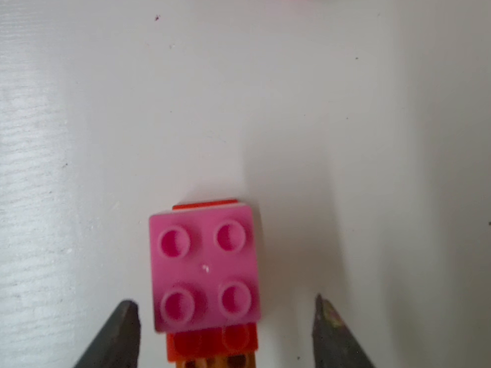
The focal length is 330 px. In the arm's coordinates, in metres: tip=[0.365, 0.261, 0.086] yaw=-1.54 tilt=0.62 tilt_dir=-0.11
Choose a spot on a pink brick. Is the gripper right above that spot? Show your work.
Pink brick: at (206, 276)
Going straight down, the gripper lands at: (218, 304)
Offset right in the image ≈ -0.004 m
Offset up in the image ≈ 0.008 m
Image right, in the arm's axes = (cos(yaw), sin(yaw)) = (cos(-1.54), sin(-1.54)) = (0.031, -1.000)
Image up, in the arm's axes = (-sin(yaw), cos(yaw)) = (1.000, 0.031)
Move = offset right · image right + offset up · image up = -0.004 · (0.031, -1.000) + 0.008 · (1.000, 0.031) = (0.008, 0.004) m
New position = tip + move = (0.365, 0.261) + (0.008, 0.004) = (0.373, 0.265) m
Distance to move = √(0.008² + 0.004²) = 0.009 m
Lined up (within 0.02 m)? 0.009 < 0.02, so yes
